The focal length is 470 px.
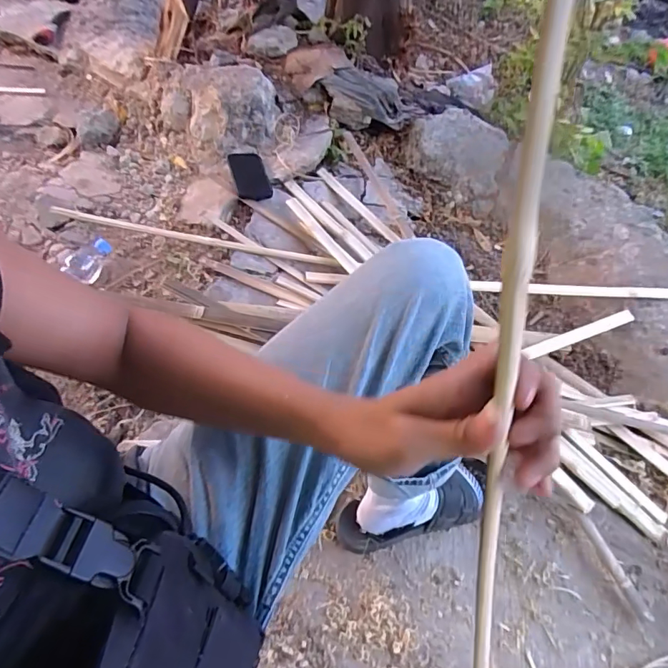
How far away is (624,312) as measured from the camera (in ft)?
3.24

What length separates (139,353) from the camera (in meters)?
0.38

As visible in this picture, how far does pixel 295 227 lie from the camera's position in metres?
1.05

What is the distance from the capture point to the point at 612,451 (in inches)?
35.84

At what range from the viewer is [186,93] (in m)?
1.22

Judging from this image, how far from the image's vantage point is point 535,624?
0.74 metres

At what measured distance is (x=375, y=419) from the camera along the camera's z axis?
0.900 ft

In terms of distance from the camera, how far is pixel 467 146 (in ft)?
4.09

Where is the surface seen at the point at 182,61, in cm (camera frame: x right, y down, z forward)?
(-43.0, -77.2, 133.0)

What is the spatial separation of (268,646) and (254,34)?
4.726 ft

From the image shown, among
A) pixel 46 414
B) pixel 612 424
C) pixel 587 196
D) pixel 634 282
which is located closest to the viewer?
pixel 46 414

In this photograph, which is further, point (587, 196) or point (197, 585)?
point (587, 196)

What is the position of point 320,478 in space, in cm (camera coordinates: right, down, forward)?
(-1.2, 12.7, 41.1)

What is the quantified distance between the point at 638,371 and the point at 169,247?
101.7 cm

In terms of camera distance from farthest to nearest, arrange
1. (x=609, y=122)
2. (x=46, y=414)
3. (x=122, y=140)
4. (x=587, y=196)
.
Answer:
(x=609, y=122)
(x=122, y=140)
(x=587, y=196)
(x=46, y=414)

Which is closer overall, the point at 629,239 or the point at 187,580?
the point at 187,580

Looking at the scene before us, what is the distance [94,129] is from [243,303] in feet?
2.66

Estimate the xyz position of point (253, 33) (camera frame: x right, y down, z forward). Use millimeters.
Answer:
(-225, -838, 1314)

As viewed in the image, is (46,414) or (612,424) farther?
(612,424)

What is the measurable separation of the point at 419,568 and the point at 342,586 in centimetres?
12.8

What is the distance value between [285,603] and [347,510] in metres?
0.17

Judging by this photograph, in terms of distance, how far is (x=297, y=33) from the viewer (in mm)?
1347

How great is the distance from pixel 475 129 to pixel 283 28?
60.1 centimetres
